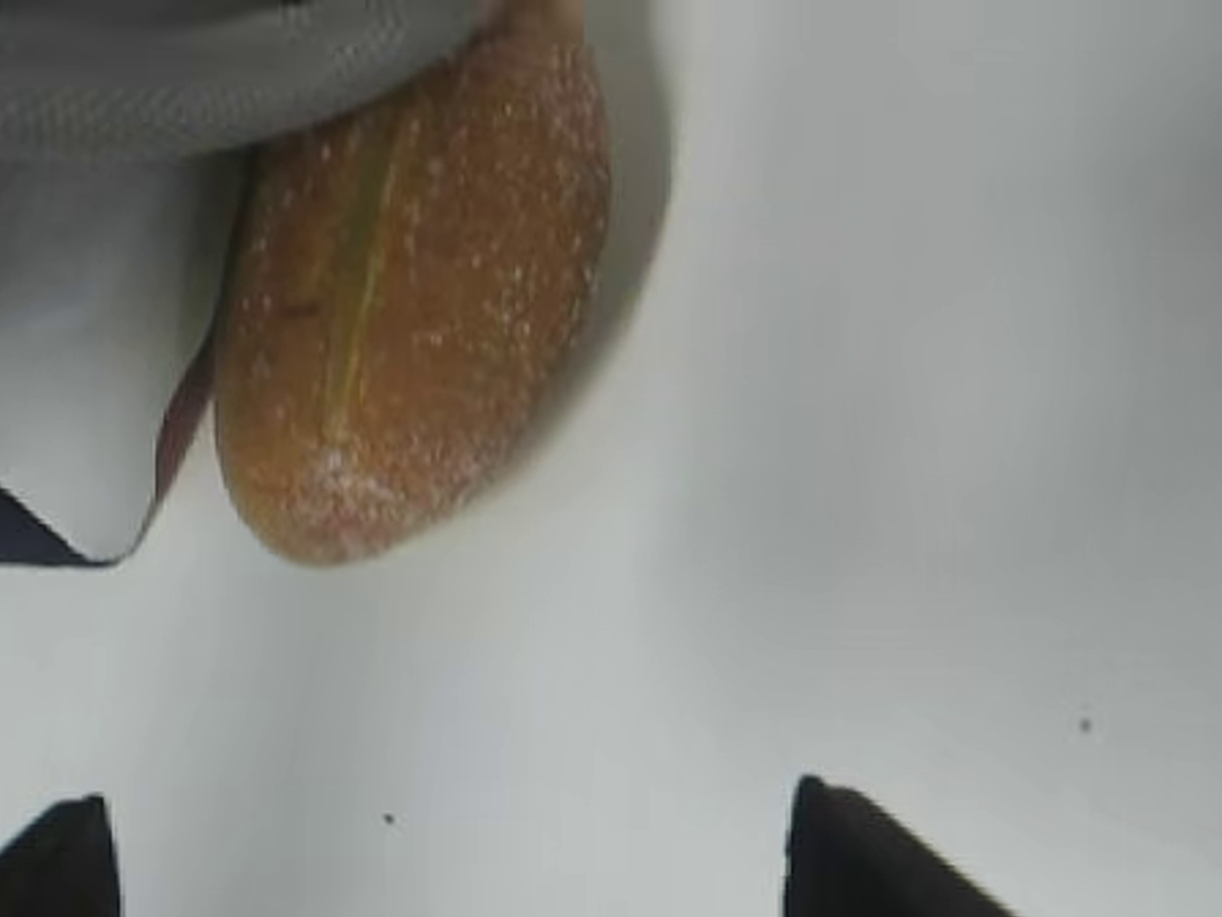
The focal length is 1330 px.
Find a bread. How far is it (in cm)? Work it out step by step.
Pixel: (418, 244)
Edge pixels: (240, 232), (582, 318)
Apparent size = √((582 - 240)² + (318 - 232)²) = 353 px
Physical size ≈ 6.5 cm
Depth = focal length × physical size / apparent size = 1330 × 6.5 / 353 = 24.5 cm
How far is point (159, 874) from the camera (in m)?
0.318
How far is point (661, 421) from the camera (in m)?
0.264
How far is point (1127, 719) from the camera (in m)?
0.227
